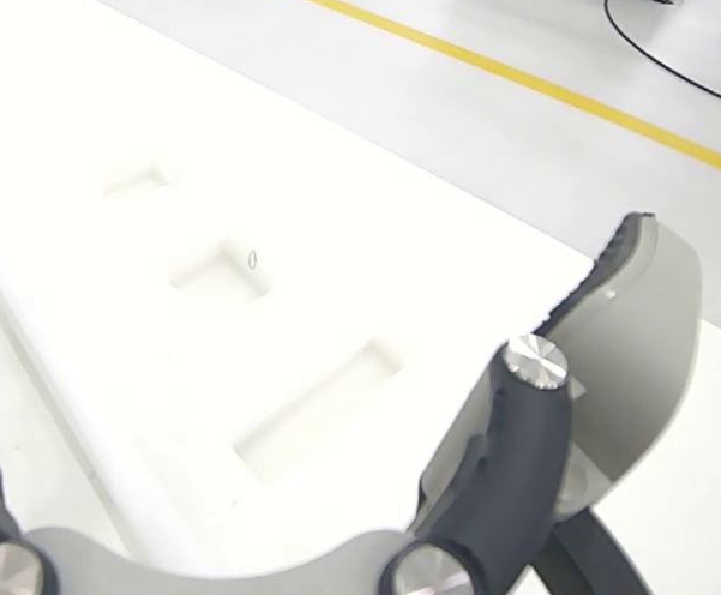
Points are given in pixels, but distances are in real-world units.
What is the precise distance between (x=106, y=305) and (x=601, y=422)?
0.24m

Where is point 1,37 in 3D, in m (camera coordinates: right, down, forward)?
(-0.323, -0.227, 0.435)

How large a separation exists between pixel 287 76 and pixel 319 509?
5.237 feet

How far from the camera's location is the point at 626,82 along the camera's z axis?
202.2 cm

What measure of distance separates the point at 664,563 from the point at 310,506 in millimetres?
172

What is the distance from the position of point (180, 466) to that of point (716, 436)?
0.932 ft

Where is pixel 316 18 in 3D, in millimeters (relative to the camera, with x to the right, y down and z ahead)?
(-162, -962, 1912)

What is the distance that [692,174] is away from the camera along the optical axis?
1.72m

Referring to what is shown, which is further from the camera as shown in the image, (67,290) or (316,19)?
(316,19)

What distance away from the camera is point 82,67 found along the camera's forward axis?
0.43 m

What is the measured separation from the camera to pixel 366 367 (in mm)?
293

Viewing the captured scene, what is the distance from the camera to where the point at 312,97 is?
1.59 m

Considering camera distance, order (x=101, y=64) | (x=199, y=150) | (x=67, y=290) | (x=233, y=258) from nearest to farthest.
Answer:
(x=67, y=290), (x=233, y=258), (x=199, y=150), (x=101, y=64)

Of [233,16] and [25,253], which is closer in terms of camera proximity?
[25,253]

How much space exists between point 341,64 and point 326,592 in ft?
6.03

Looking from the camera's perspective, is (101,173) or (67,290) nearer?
(67,290)

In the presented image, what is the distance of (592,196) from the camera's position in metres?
1.56

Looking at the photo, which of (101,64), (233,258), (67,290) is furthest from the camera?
(101,64)

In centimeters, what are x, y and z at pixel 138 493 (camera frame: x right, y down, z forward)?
(-8.7, 7.7, 22.0)

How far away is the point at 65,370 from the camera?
0.24 meters

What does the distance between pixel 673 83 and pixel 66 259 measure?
90.26 inches

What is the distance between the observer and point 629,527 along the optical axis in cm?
30.8

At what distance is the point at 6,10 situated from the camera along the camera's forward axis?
465mm
